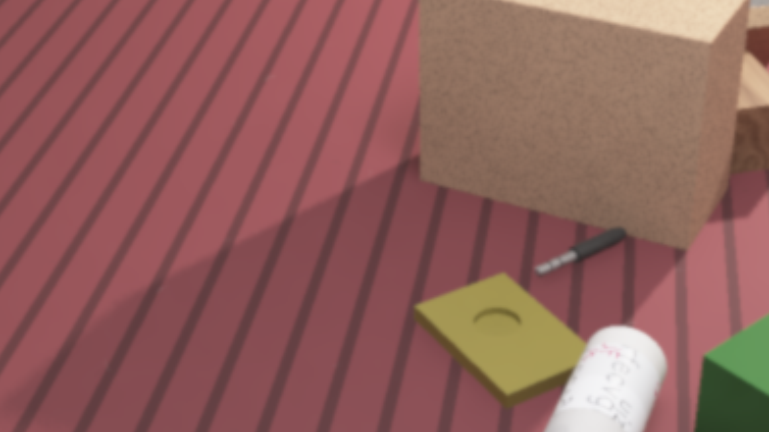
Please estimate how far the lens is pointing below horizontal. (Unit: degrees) approx. 33 degrees
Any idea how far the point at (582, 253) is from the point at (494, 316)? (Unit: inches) approx. 3.2 in
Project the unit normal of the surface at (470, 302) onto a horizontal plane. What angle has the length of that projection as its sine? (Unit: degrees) approx. 1 degree
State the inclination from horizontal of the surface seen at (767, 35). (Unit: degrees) approx. 50 degrees
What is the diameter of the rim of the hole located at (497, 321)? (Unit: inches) approx. 1.1 in
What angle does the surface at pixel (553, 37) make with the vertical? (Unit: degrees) approx. 0 degrees
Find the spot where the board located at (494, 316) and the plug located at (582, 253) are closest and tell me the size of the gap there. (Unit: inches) approx. 0.8 in
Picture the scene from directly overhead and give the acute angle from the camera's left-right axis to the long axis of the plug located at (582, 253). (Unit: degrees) approx. 36 degrees
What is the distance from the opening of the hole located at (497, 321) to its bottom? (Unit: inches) approx. 0.2 in
